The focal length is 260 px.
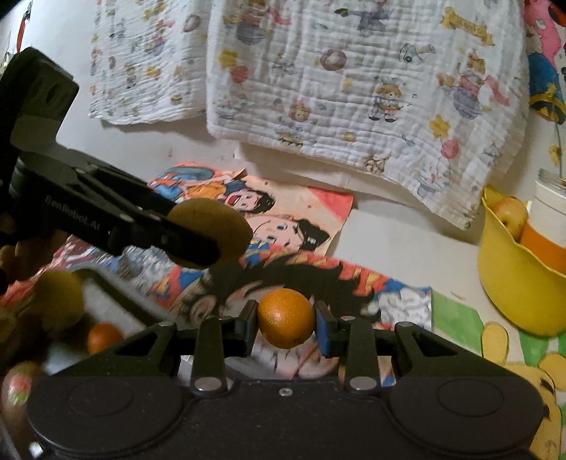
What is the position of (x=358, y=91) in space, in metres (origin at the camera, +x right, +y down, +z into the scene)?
(0.095, -0.199, 0.299)

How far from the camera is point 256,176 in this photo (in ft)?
1.52

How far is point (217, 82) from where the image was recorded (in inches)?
12.53

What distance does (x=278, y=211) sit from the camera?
1.264 ft

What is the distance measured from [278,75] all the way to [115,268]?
32.6 centimetres

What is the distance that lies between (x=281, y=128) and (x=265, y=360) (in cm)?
30.4

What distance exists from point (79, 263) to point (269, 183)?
324 mm

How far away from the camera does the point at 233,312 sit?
8.95 inches

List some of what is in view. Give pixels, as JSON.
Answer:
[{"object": "pear", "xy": [58, 301]}]

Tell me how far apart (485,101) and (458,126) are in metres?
0.05

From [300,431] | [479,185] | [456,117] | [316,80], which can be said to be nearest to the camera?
[300,431]

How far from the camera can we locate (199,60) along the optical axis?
0.36 metres

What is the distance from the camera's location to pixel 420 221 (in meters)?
0.37

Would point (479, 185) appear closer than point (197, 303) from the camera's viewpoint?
No

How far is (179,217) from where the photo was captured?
0.17 metres

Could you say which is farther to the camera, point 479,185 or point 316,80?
point 316,80

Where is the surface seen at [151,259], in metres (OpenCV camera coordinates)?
(-0.155, 0.018, 0.276)

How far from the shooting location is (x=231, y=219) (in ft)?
0.58
